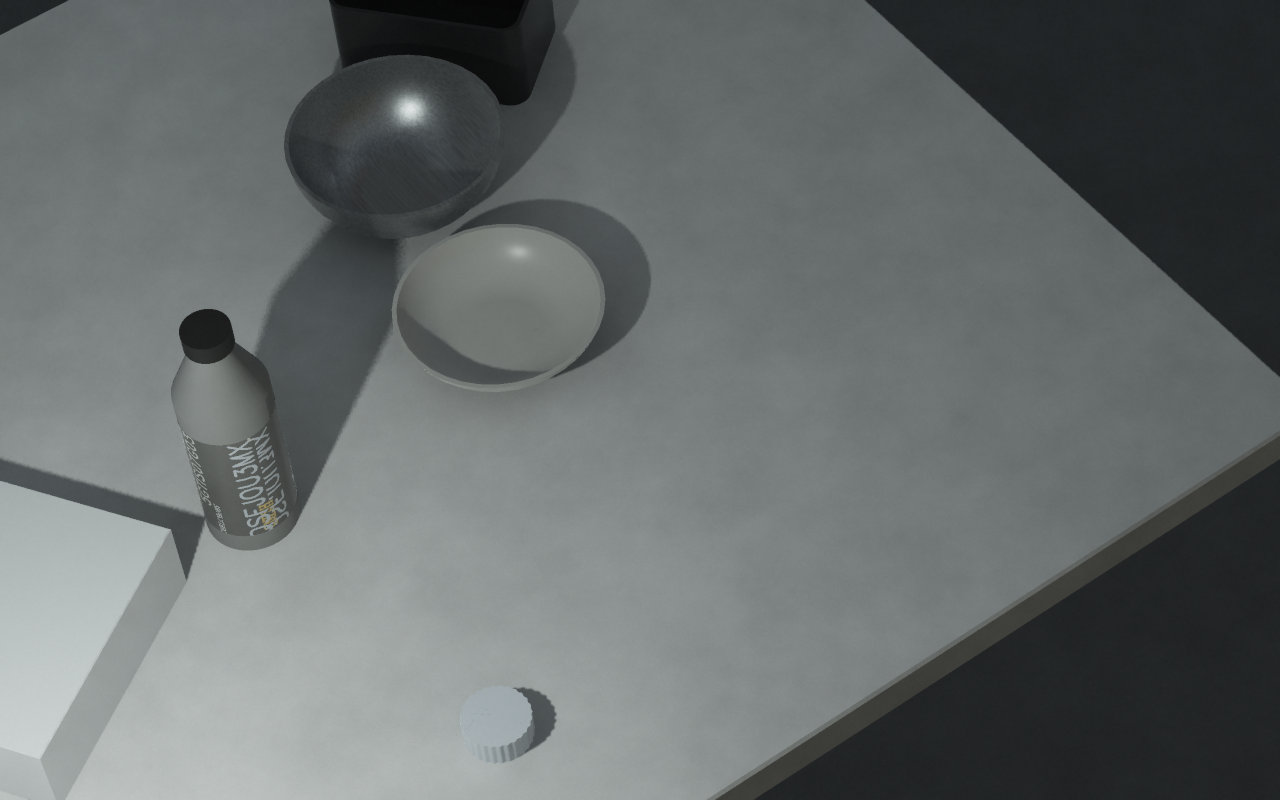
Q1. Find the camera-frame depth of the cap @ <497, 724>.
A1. 1.85 metres.

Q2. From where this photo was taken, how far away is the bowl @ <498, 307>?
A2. 2.06 metres.

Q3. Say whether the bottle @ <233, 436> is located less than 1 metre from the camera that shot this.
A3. No.

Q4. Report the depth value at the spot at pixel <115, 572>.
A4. 1.89 metres.

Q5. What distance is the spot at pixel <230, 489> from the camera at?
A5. 1.91 metres.

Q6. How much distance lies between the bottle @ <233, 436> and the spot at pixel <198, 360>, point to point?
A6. 0.06 metres.

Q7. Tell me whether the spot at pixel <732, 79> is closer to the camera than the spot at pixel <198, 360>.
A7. No.

